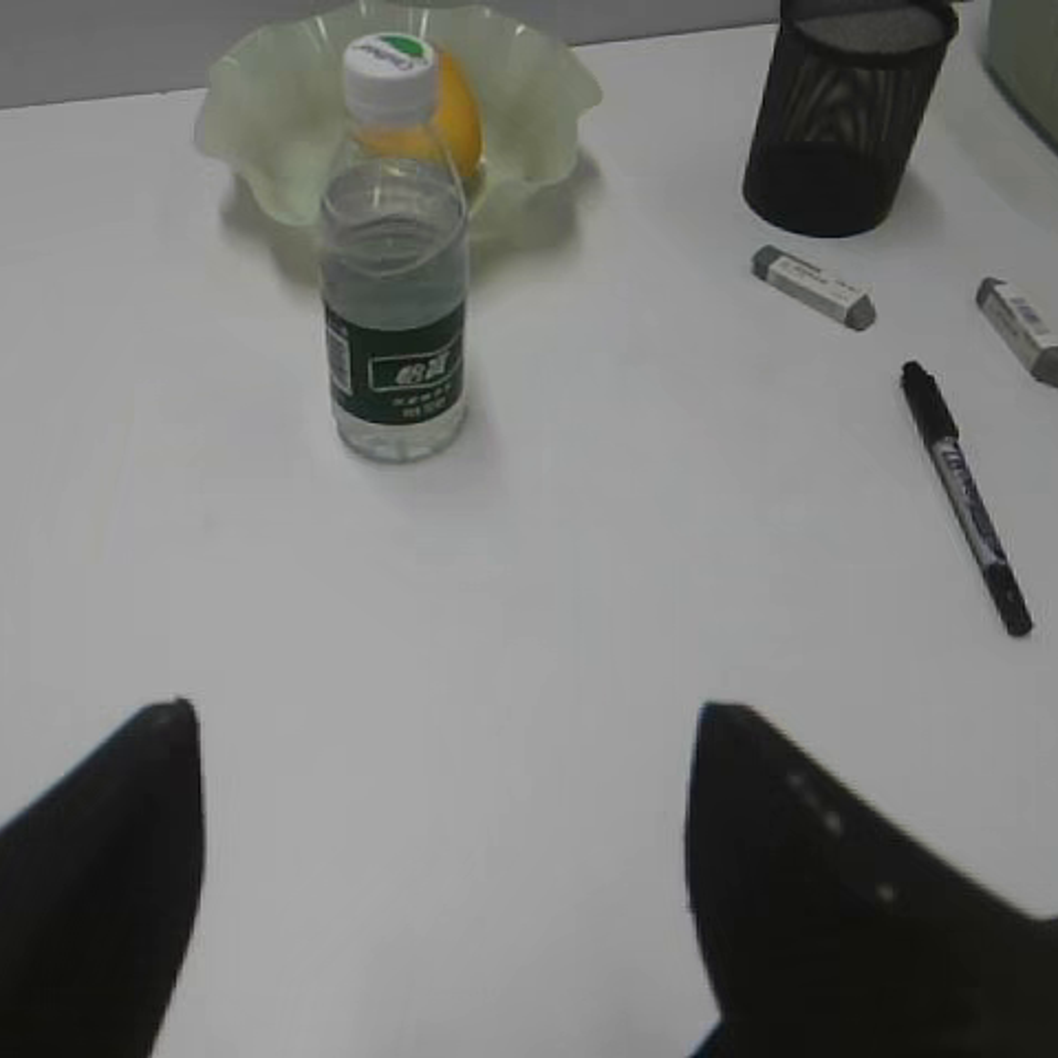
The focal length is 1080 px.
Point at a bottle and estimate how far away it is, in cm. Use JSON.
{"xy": [395, 258], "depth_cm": 39.2}
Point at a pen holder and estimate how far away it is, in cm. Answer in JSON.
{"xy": [854, 67], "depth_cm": 49.8}
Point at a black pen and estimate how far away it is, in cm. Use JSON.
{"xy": [924, 395], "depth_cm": 47.4}
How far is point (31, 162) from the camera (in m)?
0.631
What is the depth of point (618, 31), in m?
0.704
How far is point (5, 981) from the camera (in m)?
0.071
